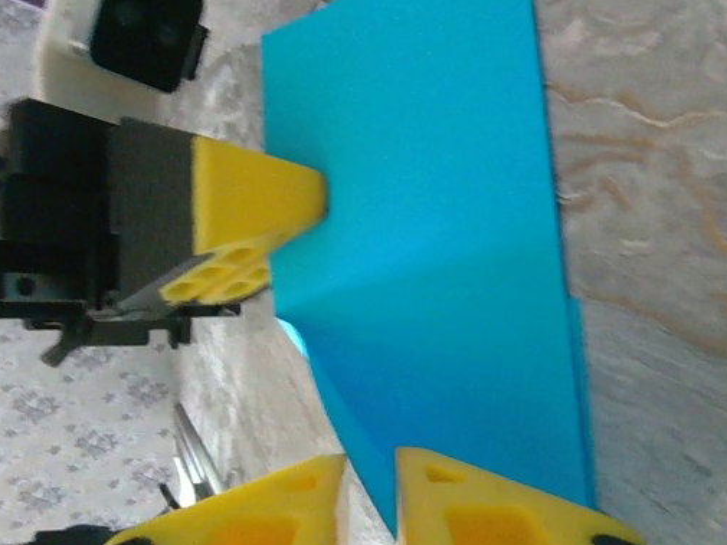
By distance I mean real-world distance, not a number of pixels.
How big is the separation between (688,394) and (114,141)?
0.561ft

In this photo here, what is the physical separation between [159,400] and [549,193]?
723 mm

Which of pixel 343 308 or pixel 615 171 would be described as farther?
pixel 343 308

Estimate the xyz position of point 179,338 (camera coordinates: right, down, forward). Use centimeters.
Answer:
(-19.0, 6.8, 58.1)

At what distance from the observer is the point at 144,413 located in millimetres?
739

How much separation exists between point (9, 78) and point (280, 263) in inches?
24.71

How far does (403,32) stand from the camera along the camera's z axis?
0.510 feet

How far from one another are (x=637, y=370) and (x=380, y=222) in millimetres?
79

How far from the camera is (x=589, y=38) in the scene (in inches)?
4.25

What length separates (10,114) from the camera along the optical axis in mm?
168

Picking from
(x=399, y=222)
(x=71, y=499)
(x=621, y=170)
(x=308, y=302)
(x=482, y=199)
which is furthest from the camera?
(x=71, y=499)

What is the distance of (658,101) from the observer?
96 mm

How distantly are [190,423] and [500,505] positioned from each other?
593 mm

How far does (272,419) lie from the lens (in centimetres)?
32.4

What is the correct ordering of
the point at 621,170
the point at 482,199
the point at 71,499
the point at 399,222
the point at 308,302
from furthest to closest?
1. the point at 71,499
2. the point at 308,302
3. the point at 399,222
4. the point at 482,199
5. the point at 621,170

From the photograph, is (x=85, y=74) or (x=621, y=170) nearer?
(x=621, y=170)

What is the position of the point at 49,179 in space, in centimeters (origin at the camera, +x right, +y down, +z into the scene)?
(-9.8, -2.9, 17.4)

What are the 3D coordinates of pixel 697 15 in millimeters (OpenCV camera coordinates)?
(54, -41, 89)

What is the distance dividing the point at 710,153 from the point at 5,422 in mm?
781

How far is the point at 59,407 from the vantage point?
69.3 cm

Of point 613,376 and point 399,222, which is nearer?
point 613,376

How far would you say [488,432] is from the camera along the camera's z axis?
0.129 metres

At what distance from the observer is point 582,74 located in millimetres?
110
